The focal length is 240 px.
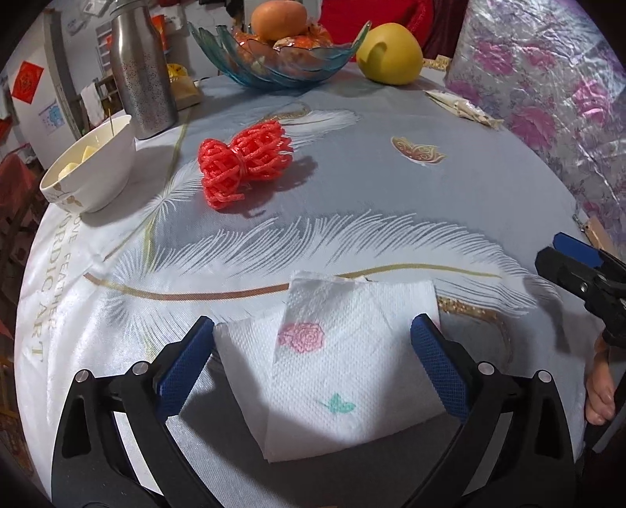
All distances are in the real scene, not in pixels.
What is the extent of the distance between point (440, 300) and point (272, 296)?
9.7cm

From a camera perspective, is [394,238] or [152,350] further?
[394,238]

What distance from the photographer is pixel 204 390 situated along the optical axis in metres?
0.095

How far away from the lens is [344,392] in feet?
0.316

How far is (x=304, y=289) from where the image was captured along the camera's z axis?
12.3 centimetres

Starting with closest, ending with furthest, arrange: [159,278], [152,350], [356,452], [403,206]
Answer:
[356,452] → [152,350] → [159,278] → [403,206]

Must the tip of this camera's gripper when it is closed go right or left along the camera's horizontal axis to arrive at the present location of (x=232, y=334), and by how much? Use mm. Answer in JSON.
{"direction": "left", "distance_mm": 41}

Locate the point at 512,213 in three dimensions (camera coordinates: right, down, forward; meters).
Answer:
(0.197, -0.036, 0.176)

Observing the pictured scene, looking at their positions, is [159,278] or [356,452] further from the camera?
[159,278]

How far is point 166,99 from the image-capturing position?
0.737 ft

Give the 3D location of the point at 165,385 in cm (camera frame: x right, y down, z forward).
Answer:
(-5.0, 4.5, 6.0)

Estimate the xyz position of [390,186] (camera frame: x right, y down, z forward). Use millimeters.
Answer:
(61, -51, 182)

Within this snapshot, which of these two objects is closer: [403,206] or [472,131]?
[403,206]

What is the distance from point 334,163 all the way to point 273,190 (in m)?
0.059

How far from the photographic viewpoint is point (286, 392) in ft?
0.315

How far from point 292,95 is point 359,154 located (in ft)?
0.582

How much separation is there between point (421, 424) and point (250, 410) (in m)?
0.084

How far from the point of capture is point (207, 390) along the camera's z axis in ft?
0.313

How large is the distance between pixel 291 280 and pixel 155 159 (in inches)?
8.13

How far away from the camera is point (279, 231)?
0.151 m

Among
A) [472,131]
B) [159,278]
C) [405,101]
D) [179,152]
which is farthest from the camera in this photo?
[405,101]

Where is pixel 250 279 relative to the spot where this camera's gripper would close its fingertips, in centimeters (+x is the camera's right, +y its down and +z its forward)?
(-3.5, -1.8, 0.1)

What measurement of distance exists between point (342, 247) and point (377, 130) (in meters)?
0.167

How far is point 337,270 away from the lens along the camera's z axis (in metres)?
0.138

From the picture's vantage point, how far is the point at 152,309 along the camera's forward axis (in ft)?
0.381

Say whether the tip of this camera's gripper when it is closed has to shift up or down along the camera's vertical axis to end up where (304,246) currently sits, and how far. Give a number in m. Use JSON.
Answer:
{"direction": "up", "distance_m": 0.037}

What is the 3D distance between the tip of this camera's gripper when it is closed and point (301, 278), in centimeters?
2.0
